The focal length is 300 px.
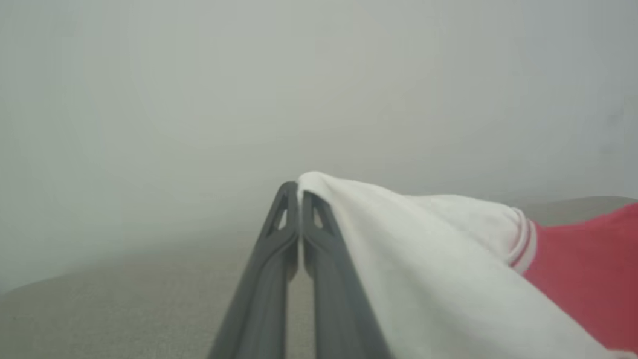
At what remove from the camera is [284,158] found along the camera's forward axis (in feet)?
1.706

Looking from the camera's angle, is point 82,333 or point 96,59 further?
point 96,59

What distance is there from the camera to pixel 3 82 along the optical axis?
0.376 m

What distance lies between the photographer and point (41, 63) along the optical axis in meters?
0.378

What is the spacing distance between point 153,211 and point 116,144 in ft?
0.427

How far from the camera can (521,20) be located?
0.509 m

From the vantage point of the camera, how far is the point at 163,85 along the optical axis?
1.403ft

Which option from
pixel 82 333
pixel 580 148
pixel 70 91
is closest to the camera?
pixel 82 333

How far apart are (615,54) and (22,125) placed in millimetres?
1079

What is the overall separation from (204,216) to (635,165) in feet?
3.478

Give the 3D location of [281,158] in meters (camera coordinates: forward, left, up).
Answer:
(0.519, 0.066, 0.037)

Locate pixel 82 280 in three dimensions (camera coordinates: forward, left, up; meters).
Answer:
(0.365, 0.300, -0.129)

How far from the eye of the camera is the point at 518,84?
56.2cm

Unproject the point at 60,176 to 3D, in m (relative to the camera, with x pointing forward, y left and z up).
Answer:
(0.451, 0.411, 0.005)

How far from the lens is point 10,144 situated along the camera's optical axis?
41.4 centimetres

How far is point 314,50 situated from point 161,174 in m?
0.321

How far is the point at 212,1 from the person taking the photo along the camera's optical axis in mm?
395

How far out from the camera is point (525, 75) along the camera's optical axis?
55.7 centimetres

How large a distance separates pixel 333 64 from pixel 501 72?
325 millimetres

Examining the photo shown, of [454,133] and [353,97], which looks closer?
[353,97]

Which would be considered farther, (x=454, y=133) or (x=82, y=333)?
(x=454, y=133)

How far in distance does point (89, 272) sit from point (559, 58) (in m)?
0.869

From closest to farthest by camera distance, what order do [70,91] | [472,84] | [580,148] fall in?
1. [70,91]
2. [472,84]
3. [580,148]
